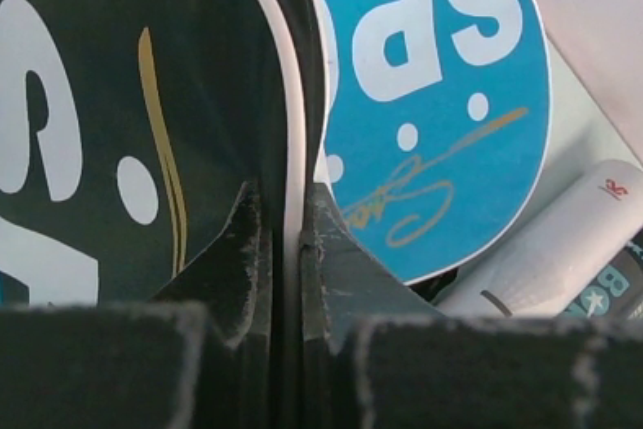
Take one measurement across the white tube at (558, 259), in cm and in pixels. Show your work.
True span ≈ 6.0 cm
Edges: (529, 225), (582, 287)
Span in pixels = sqrt((582 - 529)^2 + (287 - 225)^2) = 82 px
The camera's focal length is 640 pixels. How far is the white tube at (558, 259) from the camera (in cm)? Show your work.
Depth = focal length * true span / span in pixels = 640 * 6.0 / 82 = 46.8 cm
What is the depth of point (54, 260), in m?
0.249
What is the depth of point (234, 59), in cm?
15.0
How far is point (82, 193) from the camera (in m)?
0.225
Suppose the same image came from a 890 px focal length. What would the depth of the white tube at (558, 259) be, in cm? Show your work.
Depth = focal length * true span / span in pixels = 890 * 6.0 / 82 = 65.1 cm
